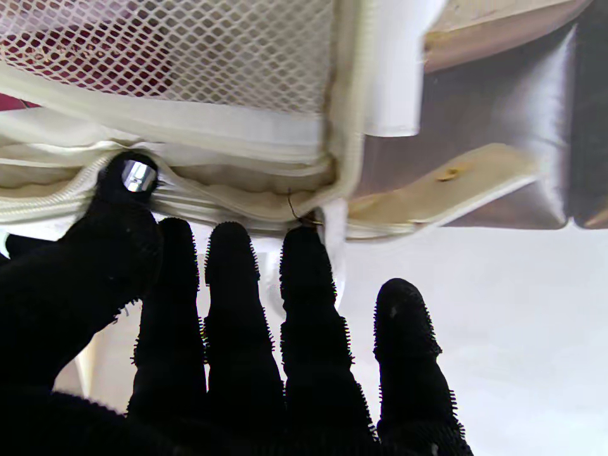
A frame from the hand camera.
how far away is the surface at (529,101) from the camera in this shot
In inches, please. 16 inches.
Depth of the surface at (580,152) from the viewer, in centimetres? 38 centimetres.
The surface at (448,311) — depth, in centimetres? 44 centimetres.
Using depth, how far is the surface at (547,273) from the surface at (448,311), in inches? 4 inches.
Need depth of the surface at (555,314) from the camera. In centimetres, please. 39 centimetres.
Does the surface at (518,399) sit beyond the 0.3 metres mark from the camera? Yep.
